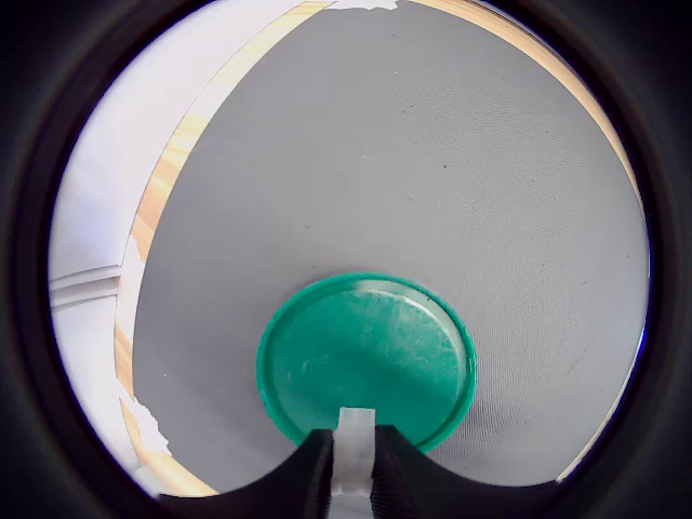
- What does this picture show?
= A wide-angle wrist camera view looks down on a round green lid or shallow dish lying on a grey surface, with the gripper at the bottom edge.
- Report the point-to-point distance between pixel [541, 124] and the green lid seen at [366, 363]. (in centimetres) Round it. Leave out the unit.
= 14
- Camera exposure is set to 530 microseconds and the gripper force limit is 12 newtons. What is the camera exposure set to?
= The camera exposure is set to 530 microseconds.
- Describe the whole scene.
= A flat grey surface with a light wood-coloured border fills most of the round, dark-edged view. A round green lid or shallow dish lies on it, partly covered by a gripper with dark parts and a pale piece in the middle. Beyond the border on the left is a white area.
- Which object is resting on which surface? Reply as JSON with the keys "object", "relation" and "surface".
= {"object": "round green lid or dish", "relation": "on", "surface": "grey surface"}
